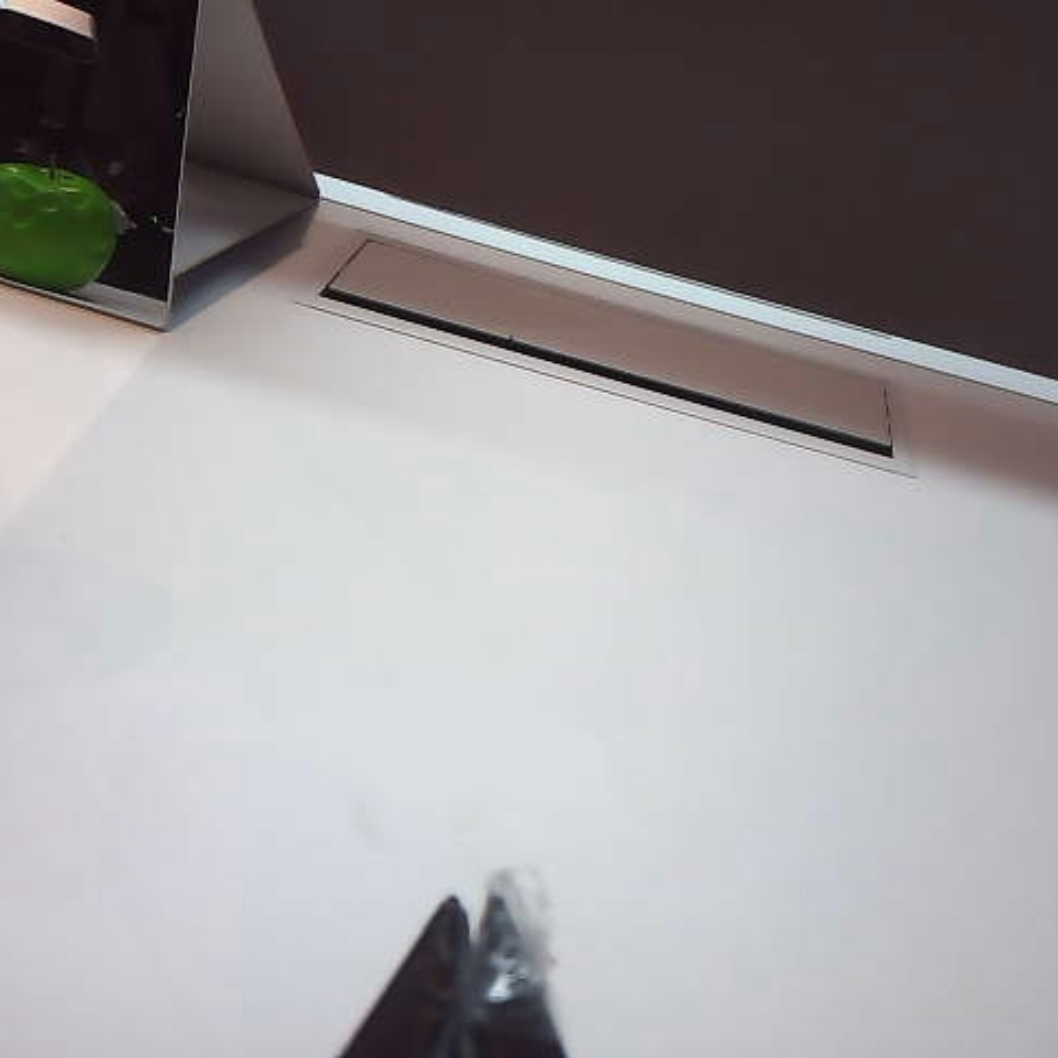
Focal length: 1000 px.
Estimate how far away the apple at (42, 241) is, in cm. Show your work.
Physical size ≈ 6.3 cm
Edge pixels: (32, 282), (60, 171)
Size in pixels = √((60 - 32)² + (282 - 171)²) = 114 px
Depth = focal length · physical size / size in pixels = 1000 · 6.3 / 114 = 55.3 cm
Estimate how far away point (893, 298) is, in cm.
70.6
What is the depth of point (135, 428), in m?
0.491
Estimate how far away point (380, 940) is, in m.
0.324
